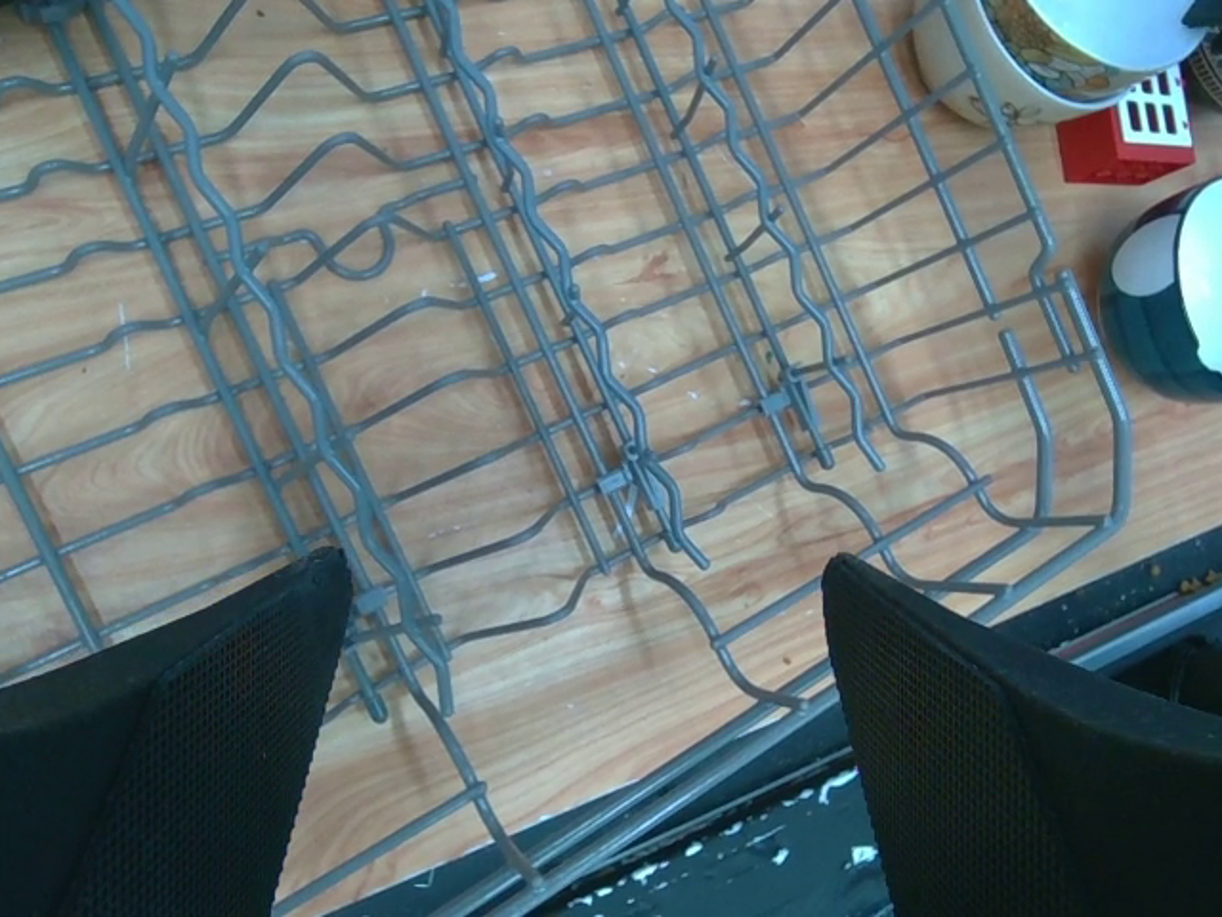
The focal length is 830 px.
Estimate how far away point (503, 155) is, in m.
0.332
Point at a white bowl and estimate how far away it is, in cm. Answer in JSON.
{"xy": [1028, 106], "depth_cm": 37.8}
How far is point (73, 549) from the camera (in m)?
0.267
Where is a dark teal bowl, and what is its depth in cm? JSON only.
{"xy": [1209, 287], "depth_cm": 39.6}
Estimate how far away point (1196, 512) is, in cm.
46.8
